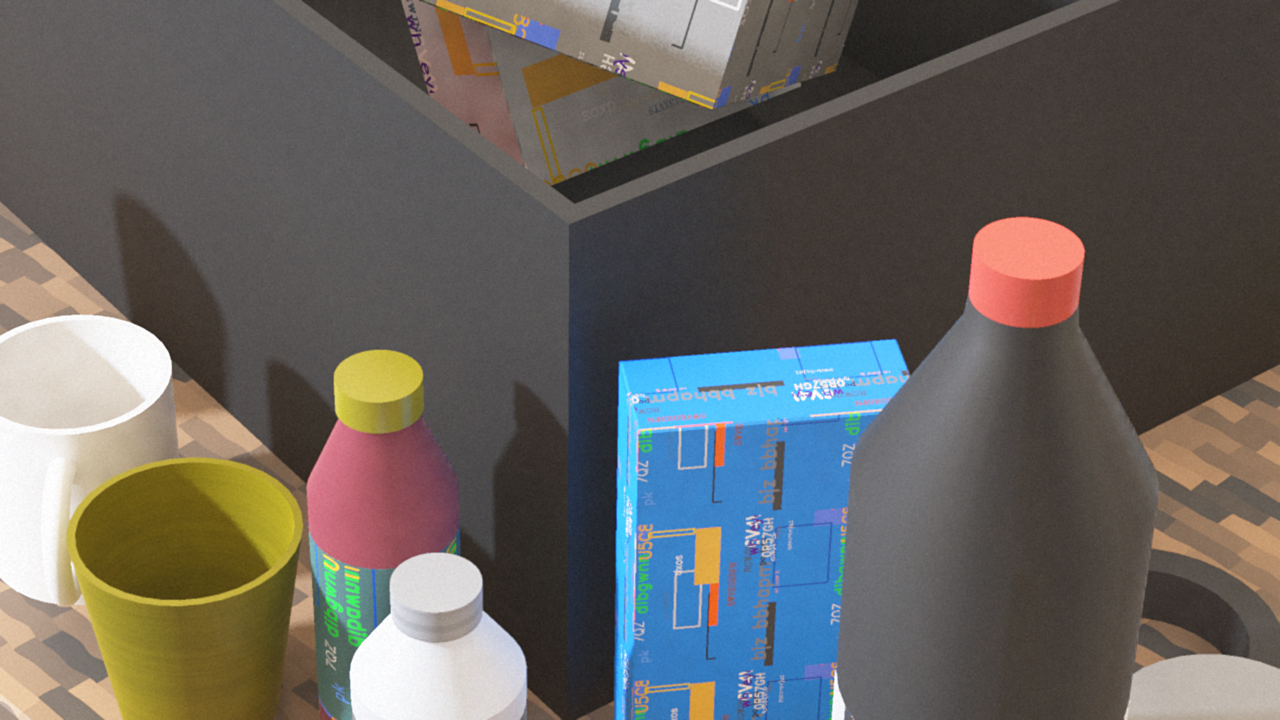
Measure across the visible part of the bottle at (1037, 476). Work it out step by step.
Physical size: about 8.7 cm
Edges: (851, 463), (1158, 485)
Apparent size = sqrt((1158 - 851)^2 + (485 - 463)^2) = 308 px
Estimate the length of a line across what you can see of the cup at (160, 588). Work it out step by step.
Physical size: about 7.4 cm
Edges: (80, 588), (293, 588)
Apparent size = 293 - 80 = 213 px
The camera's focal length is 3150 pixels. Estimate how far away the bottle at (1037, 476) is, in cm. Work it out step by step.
Distance = focal length * physical size / apparent size = 3150 * 8.7 / 308 = 89.0 cm
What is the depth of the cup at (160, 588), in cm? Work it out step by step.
Distance = focal length * physical size / apparent size = 3150 * 7.4 / 213 = 109.4 cm
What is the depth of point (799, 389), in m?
1.04
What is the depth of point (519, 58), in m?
1.37
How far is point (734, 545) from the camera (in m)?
1.05
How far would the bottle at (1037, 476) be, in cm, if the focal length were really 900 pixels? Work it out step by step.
Distance = focal length * physical size / apparent size = 900 * 8.7 / 308 = 25.4 cm
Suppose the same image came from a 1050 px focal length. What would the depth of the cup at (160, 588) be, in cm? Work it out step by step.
Distance = focal length * physical size / apparent size = 1050 * 7.4 / 213 = 36.5 cm
